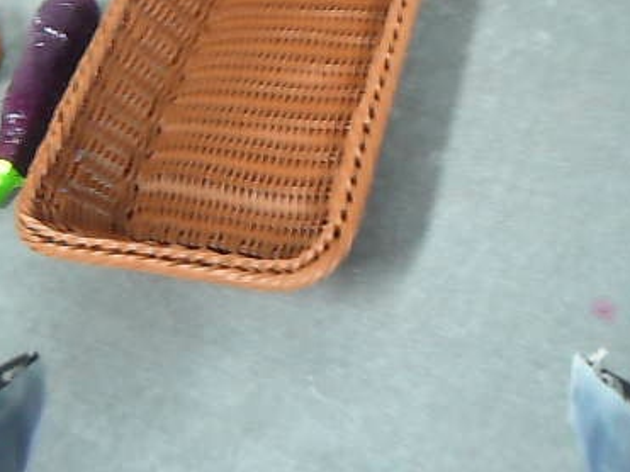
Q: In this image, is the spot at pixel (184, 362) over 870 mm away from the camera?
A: No
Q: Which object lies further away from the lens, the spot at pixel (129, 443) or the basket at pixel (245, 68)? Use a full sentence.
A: Of the spot at pixel (129, 443) and the basket at pixel (245, 68), the more distant from the viewpoint is the basket at pixel (245, 68).
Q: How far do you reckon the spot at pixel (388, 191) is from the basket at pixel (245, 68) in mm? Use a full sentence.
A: The vector from the spot at pixel (388, 191) to the basket at pixel (245, 68) has a length of 138 mm.
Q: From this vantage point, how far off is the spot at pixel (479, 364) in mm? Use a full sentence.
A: The estimated depth of the spot at pixel (479, 364) from the camera is 378 mm.
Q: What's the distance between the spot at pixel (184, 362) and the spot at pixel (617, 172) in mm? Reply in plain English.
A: Straight-line distance, the spot at pixel (184, 362) to the spot at pixel (617, 172): 255 mm.
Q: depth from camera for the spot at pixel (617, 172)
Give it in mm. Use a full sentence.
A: The spot at pixel (617, 172) has a depth from the camera of 405 mm.
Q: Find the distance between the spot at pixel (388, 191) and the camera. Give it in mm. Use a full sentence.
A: The spot at pixel (388, 191) appears at a camera distance of 436 mm.
